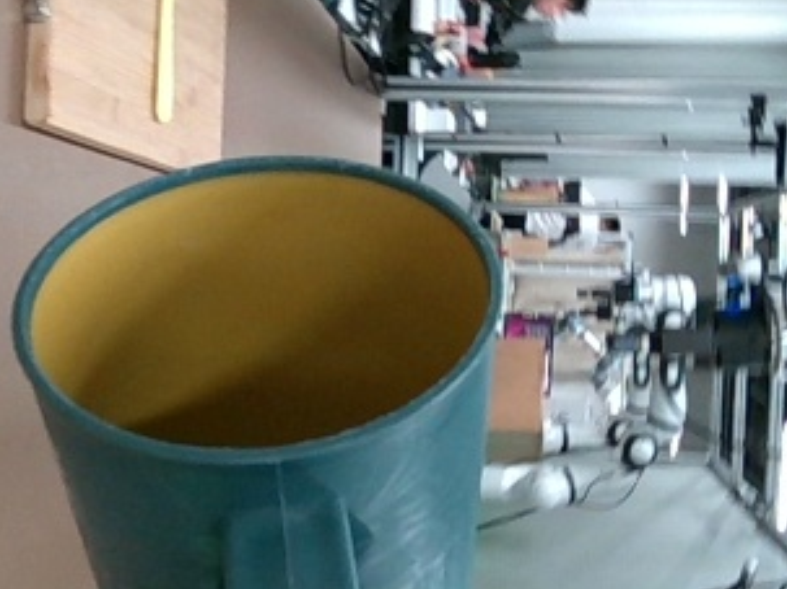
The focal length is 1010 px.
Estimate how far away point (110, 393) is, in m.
0.18
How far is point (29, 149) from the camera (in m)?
0.61
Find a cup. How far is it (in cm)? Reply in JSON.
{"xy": [253, 338], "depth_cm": 20.3}
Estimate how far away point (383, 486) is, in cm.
14.7
